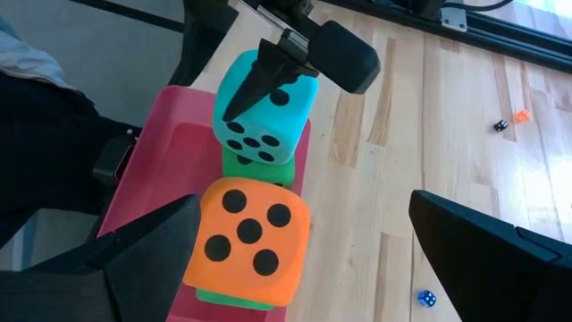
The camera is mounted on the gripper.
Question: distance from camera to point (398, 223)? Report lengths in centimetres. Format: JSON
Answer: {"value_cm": 38.5}

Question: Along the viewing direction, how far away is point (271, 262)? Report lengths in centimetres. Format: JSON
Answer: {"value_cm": 19.0}

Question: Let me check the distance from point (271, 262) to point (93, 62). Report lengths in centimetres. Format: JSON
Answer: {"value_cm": 159.4}

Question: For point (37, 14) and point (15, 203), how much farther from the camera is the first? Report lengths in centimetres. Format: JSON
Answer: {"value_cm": 96.3}

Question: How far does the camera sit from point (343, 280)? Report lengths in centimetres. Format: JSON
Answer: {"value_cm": 34.6}

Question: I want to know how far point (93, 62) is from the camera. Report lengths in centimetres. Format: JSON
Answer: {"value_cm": 138.5}

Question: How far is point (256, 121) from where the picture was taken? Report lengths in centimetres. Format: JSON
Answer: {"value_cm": 23.8}

